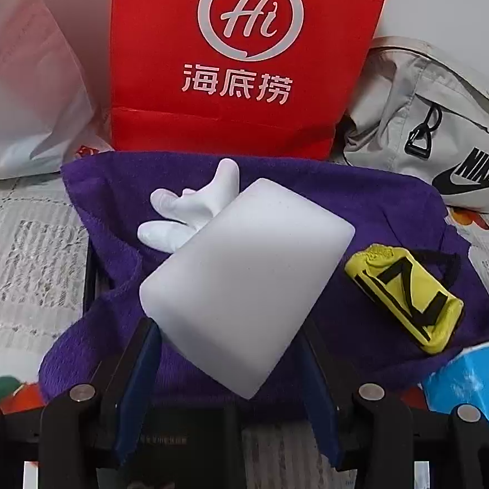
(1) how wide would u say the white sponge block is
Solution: 4.8 centimetres
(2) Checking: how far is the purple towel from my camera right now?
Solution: 33.0 centimetres
